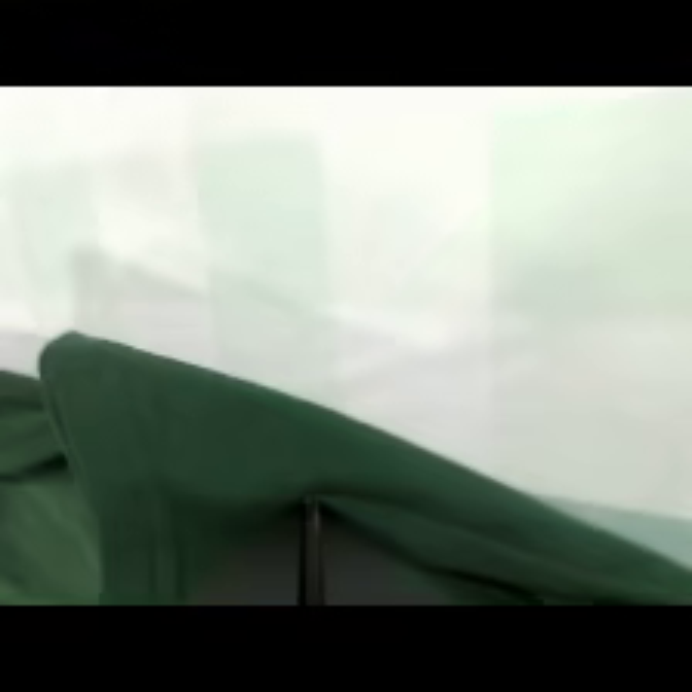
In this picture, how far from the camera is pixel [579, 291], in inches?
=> Its depth is about 5 in.
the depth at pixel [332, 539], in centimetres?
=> Roughly 17 cm from the viewpoint.
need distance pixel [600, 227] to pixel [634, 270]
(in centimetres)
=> About 1 cm, straight-line.
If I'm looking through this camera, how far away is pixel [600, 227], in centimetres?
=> It's roughly 13 cm from the lens.
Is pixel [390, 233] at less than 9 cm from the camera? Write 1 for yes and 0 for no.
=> 0
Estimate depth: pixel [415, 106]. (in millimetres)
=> Close to 145 mm.
